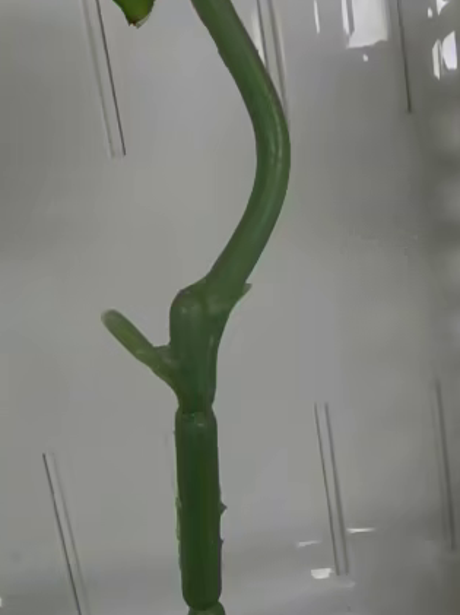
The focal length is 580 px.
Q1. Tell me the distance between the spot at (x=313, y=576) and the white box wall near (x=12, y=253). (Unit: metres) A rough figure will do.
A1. 0.18 metres

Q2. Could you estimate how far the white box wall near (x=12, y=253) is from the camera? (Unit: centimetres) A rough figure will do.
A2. 22 centimetres

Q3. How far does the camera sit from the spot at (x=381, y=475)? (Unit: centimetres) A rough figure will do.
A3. 25 centimetres

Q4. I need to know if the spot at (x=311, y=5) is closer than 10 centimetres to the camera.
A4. No

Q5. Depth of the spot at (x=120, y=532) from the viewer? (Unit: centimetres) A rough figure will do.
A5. 23 centimetres

